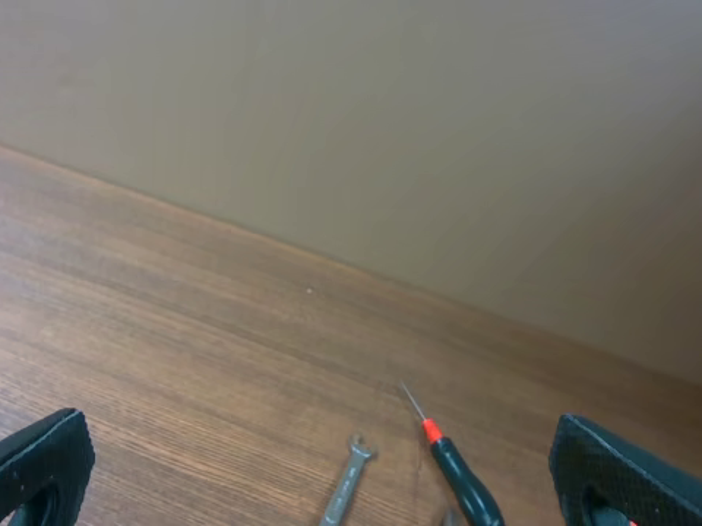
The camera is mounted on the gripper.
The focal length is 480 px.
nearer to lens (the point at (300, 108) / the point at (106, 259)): point at (106, 259)
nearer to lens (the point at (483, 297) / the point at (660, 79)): point at (660, 79)
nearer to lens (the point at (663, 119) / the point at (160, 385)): point at (160, 385)
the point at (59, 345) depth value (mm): 343
